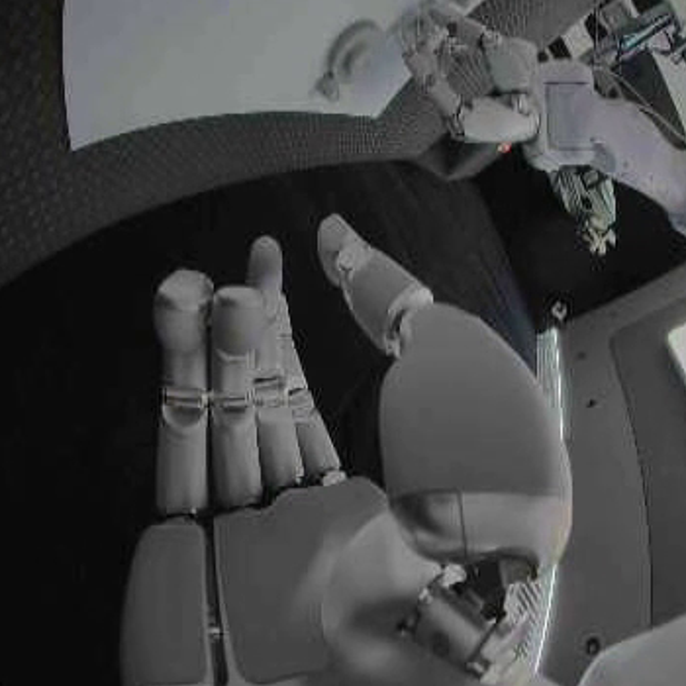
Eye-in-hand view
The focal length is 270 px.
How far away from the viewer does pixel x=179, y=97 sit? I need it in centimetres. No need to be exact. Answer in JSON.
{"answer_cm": 14}
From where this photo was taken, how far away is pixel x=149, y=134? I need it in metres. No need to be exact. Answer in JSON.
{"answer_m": 0.15}
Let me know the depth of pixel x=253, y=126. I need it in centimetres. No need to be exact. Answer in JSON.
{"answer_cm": 22}
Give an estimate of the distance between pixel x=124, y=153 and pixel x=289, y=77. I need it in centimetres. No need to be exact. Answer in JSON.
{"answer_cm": 15}
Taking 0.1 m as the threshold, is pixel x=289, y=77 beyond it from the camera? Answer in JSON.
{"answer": true}
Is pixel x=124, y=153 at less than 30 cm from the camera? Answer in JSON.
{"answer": true}
